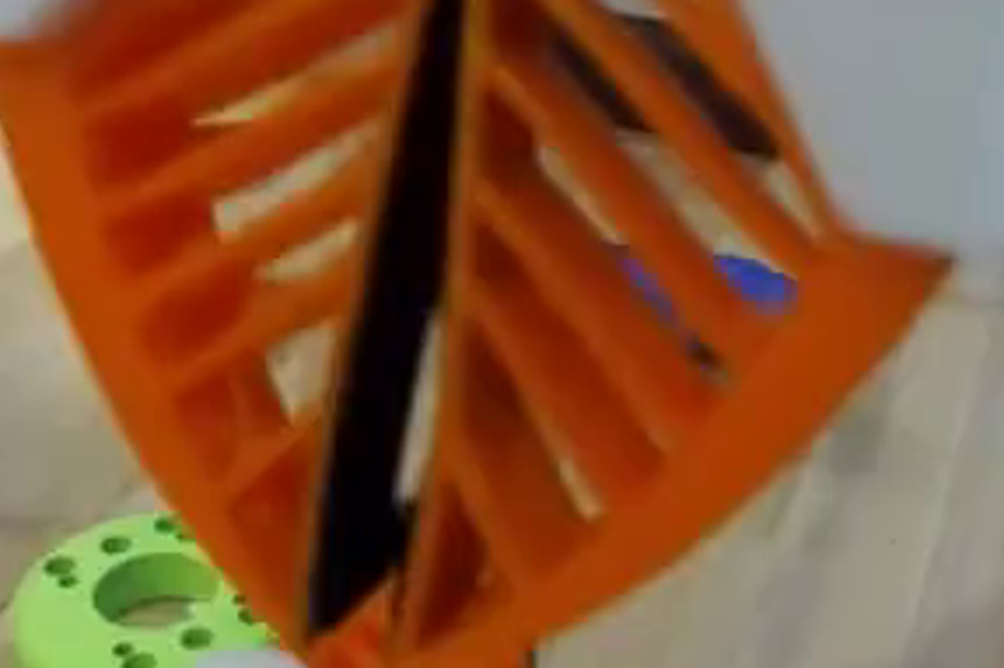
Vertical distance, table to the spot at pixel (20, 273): 0 cm
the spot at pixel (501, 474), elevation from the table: 23 cm
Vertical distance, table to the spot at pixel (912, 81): 26 cm
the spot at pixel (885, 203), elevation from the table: 25 cm
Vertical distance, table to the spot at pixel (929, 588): 0 cm
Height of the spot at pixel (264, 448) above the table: 23 cm
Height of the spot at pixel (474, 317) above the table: 24 cm
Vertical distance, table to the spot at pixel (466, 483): 23 cm
